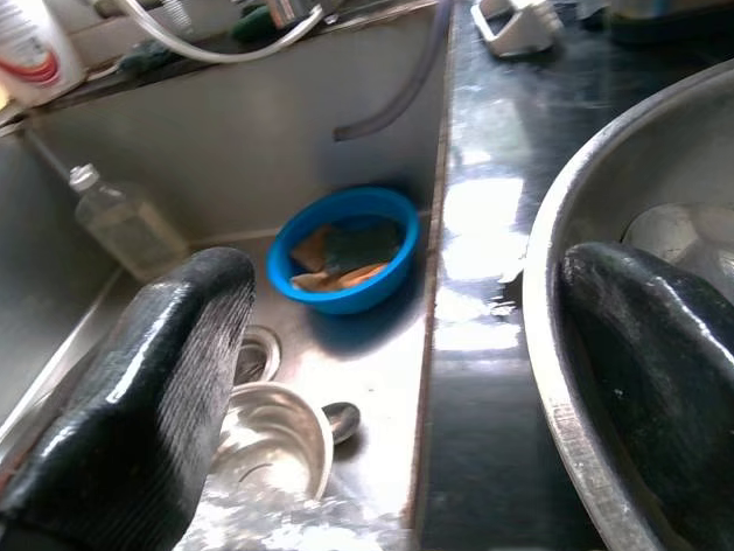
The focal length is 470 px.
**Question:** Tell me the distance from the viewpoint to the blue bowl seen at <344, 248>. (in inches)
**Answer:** It's 20.3 inches away.

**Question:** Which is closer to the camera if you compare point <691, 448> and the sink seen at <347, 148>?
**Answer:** The nearer one is point <691, 448>.

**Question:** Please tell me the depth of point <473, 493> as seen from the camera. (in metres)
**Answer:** Somewhere near 0.098 metres.

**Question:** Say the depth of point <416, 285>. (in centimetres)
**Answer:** Approximately 45.4 centimetres.

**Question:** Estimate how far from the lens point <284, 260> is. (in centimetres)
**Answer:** 49.3 centimetres.

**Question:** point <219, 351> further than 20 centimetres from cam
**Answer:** Nope.

